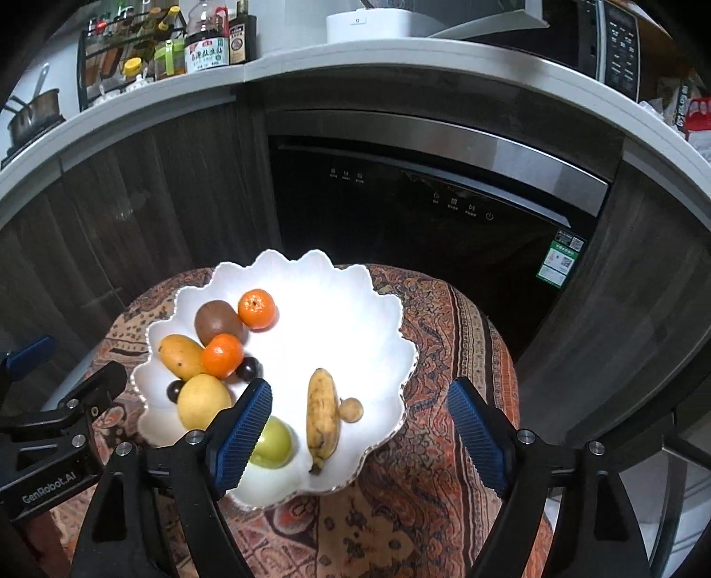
Input: In this image, is point [498, 209] over 60cm away from the camera? Yes or no?
Output: No
Input: am i right that point [345, 254] is further from camera than point [543, 345]
Yes or no?
Output: Yes
Input: depth from camera for point [294, 299]
Output: 33.0cm
Input: Find the distance between point [501, 196] and the camera.
Output: 31.1cm
Input: Straight-line distance, point [543, 345] to point [468, 321]?
Output: 19.9cm
